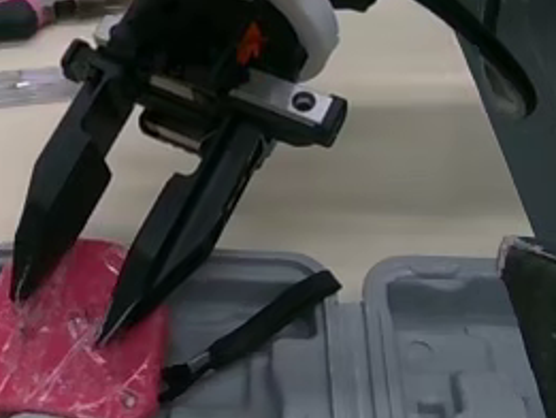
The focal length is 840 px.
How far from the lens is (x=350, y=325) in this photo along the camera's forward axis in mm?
258

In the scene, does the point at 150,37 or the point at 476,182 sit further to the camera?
the point at 476,182

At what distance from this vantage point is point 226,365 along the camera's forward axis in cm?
26.0

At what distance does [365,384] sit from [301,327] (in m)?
0.030

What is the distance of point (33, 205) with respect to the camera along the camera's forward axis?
23.1cm

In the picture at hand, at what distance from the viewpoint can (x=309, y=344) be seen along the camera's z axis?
0.254 m

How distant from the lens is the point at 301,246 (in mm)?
306

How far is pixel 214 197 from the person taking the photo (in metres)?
0.238

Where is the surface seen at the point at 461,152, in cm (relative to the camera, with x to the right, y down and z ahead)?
(7.1, -2.2, 34.7)

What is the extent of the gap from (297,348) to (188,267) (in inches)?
1.61

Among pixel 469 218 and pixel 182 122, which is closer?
pixel 182 122

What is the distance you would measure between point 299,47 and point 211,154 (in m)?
0.042

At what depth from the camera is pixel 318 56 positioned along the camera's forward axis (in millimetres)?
256

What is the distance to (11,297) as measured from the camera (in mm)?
239

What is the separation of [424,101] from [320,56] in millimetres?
125

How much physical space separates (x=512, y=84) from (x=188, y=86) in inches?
3.69

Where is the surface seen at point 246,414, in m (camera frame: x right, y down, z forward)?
(-0.010, 0.060, 0.247)

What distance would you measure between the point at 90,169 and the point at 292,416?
90mm

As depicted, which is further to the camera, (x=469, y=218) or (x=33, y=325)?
(x=469, y=218)

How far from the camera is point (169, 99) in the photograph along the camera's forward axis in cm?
24.9

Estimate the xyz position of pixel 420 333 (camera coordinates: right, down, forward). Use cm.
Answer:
(4.3, 3.9, 27.3)
